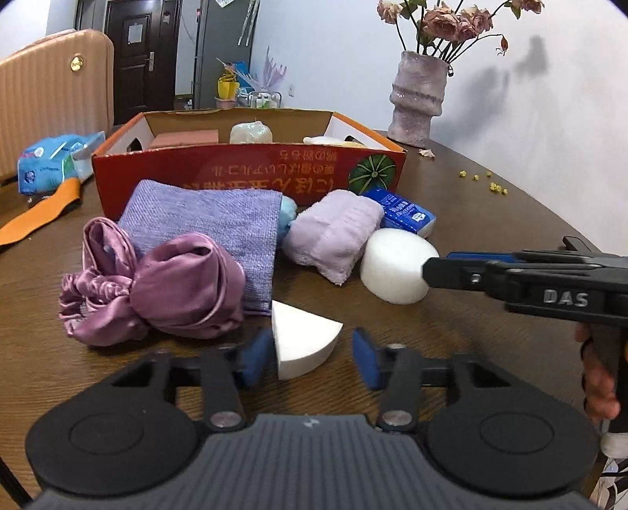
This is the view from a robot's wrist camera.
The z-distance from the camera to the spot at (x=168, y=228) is 17.6 centimeters.
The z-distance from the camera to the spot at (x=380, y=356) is 10.3 centimeters.
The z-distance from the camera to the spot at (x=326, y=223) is 21.1 centimeters.
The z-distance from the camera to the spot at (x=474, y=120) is 67.3 centimeters.
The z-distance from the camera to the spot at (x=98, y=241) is 14.7 centimeters.
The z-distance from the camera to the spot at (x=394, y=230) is 22.3 centimeters.
